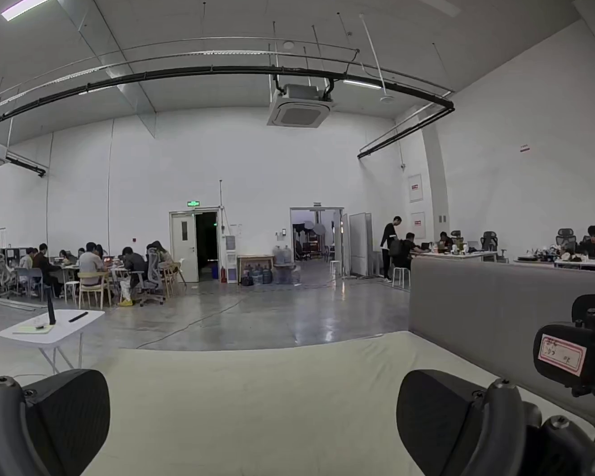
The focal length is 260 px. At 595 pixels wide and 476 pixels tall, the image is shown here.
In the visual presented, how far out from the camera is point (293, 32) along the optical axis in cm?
410.7

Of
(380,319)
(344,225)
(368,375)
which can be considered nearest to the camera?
(368,375)

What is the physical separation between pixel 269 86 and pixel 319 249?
5262 millimetres

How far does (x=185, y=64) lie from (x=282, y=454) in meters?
6.551

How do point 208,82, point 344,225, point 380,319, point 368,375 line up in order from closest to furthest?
point 368,375 → point 380,319 → point 208,82 → point 344,225

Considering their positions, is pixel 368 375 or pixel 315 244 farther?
pixel 315 244

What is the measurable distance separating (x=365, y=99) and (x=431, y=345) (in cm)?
760.6

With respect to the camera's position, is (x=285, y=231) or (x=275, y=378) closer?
(x=275, y=378)

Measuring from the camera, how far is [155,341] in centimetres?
250.0

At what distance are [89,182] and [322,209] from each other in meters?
7.297

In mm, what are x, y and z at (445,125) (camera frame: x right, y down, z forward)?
(4963, -3601, 7073)

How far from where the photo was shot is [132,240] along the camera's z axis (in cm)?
626.7

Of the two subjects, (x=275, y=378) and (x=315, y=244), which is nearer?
(x=275, y=378)

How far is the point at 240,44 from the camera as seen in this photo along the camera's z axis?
427.2 centimetres

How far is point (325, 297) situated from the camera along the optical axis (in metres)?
5.078

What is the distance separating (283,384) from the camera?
3.457 ft

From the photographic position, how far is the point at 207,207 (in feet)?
22.592

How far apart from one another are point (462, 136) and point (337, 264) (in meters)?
5.723

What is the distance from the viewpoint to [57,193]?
216.11 inches

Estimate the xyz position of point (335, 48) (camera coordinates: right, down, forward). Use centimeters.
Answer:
(101.2, -408.5, 458.4)

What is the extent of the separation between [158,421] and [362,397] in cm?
81.5

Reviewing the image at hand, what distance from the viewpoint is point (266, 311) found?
4.106 metres

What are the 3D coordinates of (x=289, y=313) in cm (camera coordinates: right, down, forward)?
(-10.1, 121.8, 401.2)
